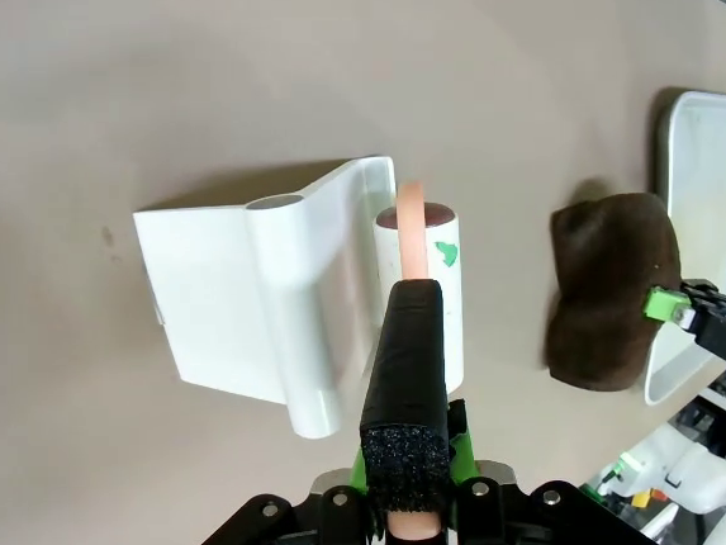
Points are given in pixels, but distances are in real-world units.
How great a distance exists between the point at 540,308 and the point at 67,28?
1.261ft

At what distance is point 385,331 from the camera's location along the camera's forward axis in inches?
5.35

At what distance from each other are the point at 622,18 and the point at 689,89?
0.457 feet

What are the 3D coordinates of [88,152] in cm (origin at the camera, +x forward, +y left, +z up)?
(20.2, 14.1, 6.3)

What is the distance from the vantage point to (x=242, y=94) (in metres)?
0.227

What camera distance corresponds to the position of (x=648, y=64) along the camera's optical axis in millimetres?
339

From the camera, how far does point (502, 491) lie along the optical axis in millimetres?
99

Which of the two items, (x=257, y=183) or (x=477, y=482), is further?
(x=257, y=183)

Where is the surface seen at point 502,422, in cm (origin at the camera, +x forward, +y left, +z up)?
(38.8, -12.6, -13.5)

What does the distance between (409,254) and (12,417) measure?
10.23 inches

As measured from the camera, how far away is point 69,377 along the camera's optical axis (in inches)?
9.01

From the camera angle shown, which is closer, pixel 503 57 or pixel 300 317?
pixel 300 317

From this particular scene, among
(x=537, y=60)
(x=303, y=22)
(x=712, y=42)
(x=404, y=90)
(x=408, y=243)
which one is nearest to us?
(x=408, y=243)

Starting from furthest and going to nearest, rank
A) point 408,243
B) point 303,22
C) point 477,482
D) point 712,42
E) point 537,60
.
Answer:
1. point 712,42
2. point 537,60
3. point 303,22
4. point 408,243
5. point 477,482

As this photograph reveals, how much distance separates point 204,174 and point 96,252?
0.238 feet

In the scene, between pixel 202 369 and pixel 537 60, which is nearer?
pixel 202 369

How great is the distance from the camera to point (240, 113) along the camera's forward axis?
22.9cm

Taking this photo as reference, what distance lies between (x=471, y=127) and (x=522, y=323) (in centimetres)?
16.5

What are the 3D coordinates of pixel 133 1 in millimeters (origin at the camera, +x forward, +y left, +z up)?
(187, 118, 140)

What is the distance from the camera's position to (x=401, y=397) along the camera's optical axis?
104mm

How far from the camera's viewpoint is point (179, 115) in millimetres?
217

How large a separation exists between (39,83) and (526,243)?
33.7 cm

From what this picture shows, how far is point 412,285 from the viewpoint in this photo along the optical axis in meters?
0.160
